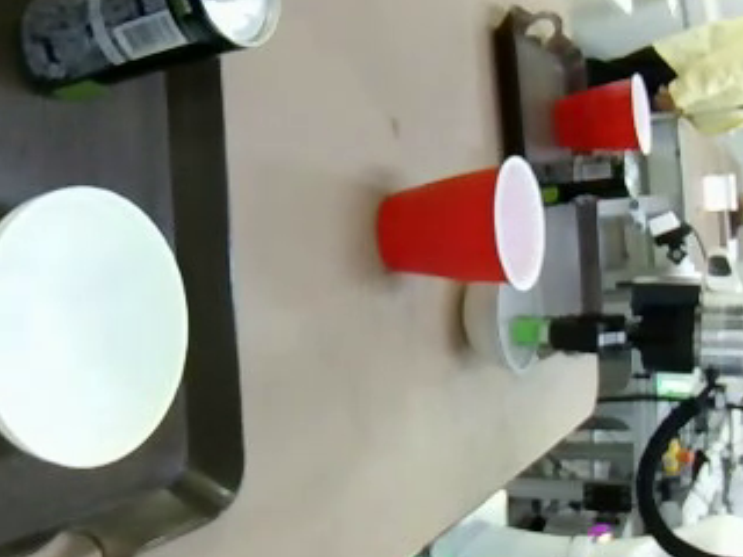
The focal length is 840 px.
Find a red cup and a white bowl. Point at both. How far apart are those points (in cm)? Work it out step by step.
Red cup: pixel (467, 228), depth ≈ 59.7 cm
White bowl: pixel (70, 300), depth ≈ 34.0 cm
Difference in the image plane ≈ 23.0 cm
Depth difference = 59.7 - 34.0 = 25.7 cm
Distance = sqrt(difference in the image plane^2 + depth difference^2) = sqrt(23.0^2 + 25.7^2) = 34.5 cm
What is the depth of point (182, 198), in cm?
46.2
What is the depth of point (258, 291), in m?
0.545
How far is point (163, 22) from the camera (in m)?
0.314
